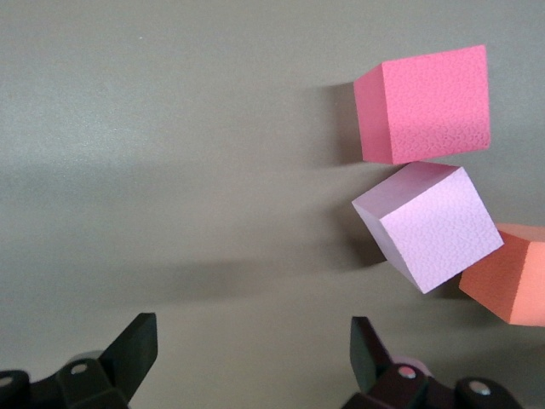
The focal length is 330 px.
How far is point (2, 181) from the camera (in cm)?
24.9
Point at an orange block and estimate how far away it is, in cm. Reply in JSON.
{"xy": [506, 281], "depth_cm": 22.9}
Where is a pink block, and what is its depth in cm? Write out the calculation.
Pixel: (422, 106)
Endpoints: (416, 57), (433, 157)
Size in pixels = sqrt((433 - 416)^2 + (157 - 57)^2) = 101 px
True size: about 5.8 cm
Depth = focal length * true size / size in pixels = 330 * 5.8 / 101 = 19.0 cm
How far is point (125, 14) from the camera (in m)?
0.230
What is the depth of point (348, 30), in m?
0.237
